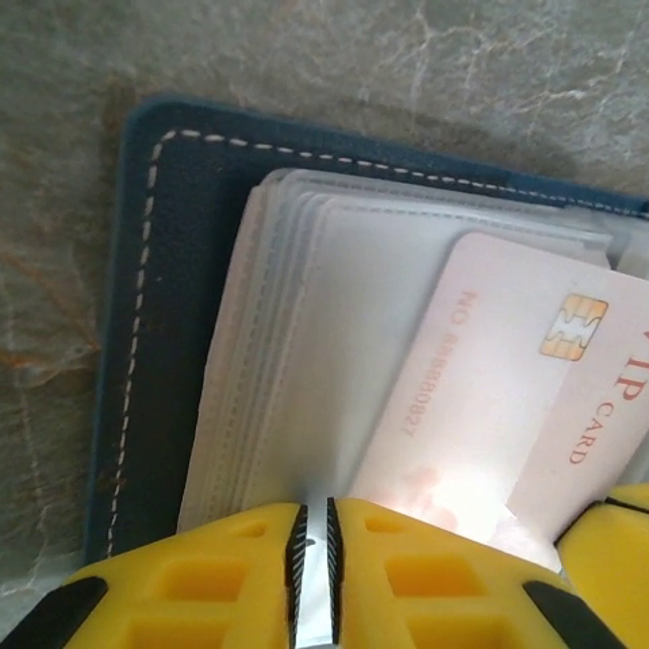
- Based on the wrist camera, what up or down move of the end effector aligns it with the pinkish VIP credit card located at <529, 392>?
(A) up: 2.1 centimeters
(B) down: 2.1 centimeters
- (A) up: 2.1 centimeters
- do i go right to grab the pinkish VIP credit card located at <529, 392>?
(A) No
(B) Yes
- (B) Yes
